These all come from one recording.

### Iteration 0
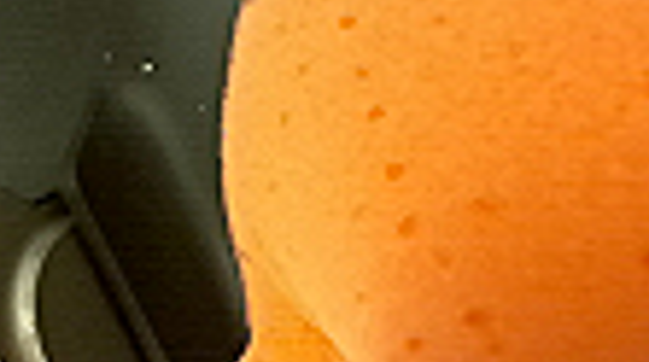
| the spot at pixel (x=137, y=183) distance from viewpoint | 26.8 cm |
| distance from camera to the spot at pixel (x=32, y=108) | 34.8 cm |
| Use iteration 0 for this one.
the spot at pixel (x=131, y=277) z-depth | 25.1 cm |

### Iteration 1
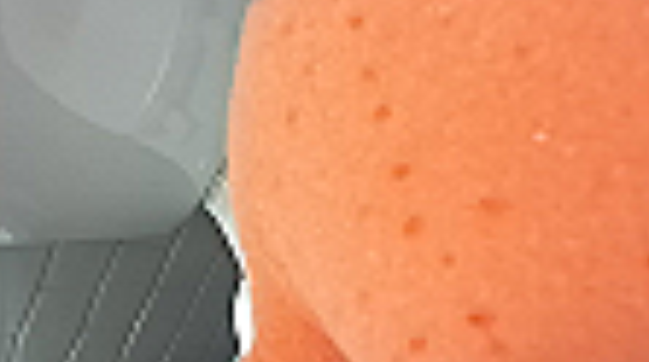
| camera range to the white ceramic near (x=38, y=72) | 36.1 cm |
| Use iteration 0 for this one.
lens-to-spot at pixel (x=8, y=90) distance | 35.4 cm |
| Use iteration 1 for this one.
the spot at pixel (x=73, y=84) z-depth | 37.5 cm |
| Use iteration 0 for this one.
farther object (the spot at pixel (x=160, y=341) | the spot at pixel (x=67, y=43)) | the spot at pixel (x=67, y=43) |
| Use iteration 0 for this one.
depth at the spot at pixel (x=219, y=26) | 26.5 cm |
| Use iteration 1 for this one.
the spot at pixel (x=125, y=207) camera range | 46.5 cm |
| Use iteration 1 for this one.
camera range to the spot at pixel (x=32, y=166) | 39.4 cm |
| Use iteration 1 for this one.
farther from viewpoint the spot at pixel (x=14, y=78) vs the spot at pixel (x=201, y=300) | the spot at pixel (x=201, y=300) |
